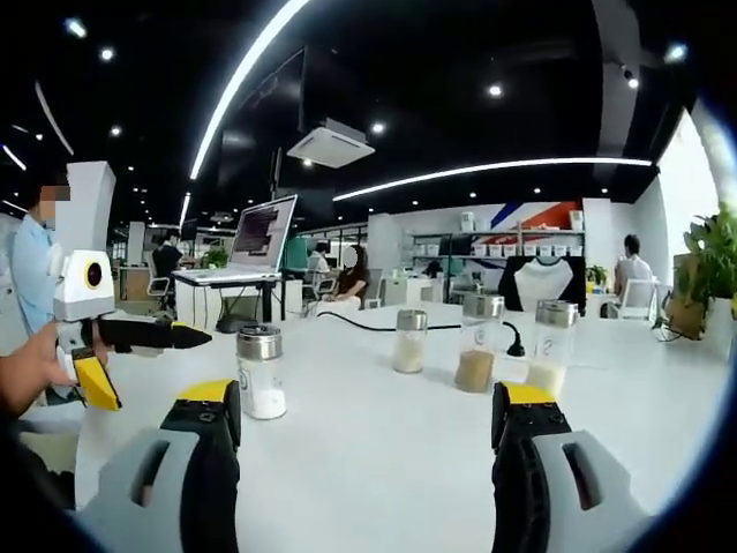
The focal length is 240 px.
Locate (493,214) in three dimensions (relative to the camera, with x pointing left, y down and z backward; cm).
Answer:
(-275.3, -137.3, -476.4)

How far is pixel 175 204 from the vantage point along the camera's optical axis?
16.471 feet

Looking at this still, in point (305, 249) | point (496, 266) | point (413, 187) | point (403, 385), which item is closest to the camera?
point (403, 385)

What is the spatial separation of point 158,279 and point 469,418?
3816mm

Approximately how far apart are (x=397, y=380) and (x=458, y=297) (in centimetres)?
438.1

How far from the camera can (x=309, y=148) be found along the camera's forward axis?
9.478ft

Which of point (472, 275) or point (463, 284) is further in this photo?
point (472, 275)

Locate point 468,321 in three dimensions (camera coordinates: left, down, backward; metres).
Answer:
(-0.121, 0.055, -0.274)

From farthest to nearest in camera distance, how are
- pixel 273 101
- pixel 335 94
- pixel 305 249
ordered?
pixel 335 94 > pixel 305 249 > pixel 273 101

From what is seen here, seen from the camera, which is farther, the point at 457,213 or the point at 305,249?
the point at 457,213

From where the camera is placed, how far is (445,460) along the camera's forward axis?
146 millimetres

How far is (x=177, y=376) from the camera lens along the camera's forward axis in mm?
225

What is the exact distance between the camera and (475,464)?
134 mm

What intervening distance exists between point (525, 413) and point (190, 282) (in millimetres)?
626

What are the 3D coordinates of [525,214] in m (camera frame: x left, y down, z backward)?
(-3.267, -1.292, -4.197)

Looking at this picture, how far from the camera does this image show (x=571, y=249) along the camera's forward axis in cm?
334.1

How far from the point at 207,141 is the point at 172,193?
3518 mm

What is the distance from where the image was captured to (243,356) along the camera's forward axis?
0.184 meters

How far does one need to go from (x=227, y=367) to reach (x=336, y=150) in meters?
3.291

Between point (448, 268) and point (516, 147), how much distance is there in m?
2.333

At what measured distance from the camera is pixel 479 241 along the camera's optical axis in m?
4.879

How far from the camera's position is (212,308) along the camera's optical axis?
5.253 ft

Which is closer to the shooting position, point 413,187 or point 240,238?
point 240,238
